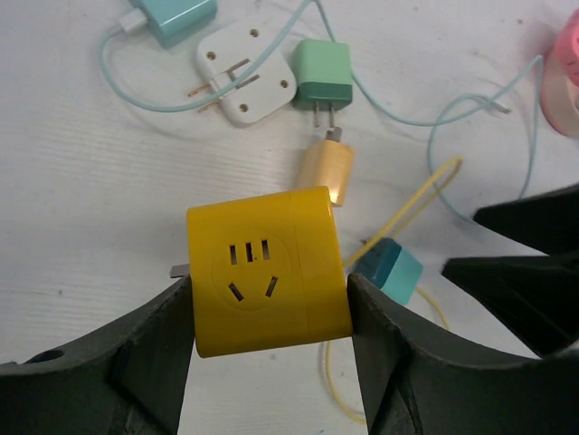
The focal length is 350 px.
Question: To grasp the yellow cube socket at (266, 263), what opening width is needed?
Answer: Around 5.6 centimetres

